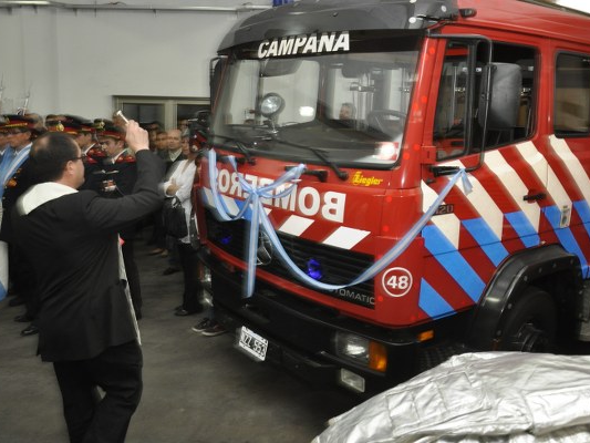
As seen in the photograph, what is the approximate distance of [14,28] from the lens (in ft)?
33.2

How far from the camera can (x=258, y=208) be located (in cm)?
330

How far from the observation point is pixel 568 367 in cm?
210

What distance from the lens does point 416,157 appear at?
9.20 ft

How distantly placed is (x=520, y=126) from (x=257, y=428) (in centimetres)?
235

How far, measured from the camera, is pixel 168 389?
4114mm

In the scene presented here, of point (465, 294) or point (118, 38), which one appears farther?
point (118, 38)

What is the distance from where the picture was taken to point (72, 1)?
1016cm

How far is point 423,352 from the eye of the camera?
9.81ft

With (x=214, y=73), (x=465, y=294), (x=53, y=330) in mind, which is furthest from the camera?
(x=214, y=73)

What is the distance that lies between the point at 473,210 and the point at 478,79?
669 mm

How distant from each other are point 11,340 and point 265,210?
3033 millimetres

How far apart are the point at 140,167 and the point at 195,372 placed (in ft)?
6.91

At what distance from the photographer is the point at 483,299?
3169mm

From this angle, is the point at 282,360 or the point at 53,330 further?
the point at 282,360

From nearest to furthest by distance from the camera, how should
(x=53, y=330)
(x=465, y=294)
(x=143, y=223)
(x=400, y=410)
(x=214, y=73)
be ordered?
(x=400, y=410) < (x=53, y=330) < (x=465, y=294) < (x=214, y=73) < (x=143, y=223)

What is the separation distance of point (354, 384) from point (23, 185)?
3552 millimetres

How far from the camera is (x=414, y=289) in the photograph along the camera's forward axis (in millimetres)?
2847

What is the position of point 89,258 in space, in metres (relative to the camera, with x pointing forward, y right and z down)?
(2.61, -0.91, 0.16)

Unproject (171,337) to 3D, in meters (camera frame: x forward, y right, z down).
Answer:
(5.11, -1.07, 1.00)

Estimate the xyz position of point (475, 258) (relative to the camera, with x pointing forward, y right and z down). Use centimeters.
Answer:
(313, 96, 20)

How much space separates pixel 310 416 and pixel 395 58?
2.24 m

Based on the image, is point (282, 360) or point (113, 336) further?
point (282, 360)
